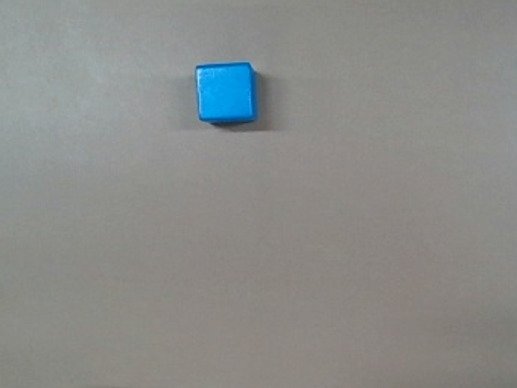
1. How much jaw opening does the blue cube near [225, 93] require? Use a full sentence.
The span of the blue cube near [225, 93] from edge to edge is 5.6cm.
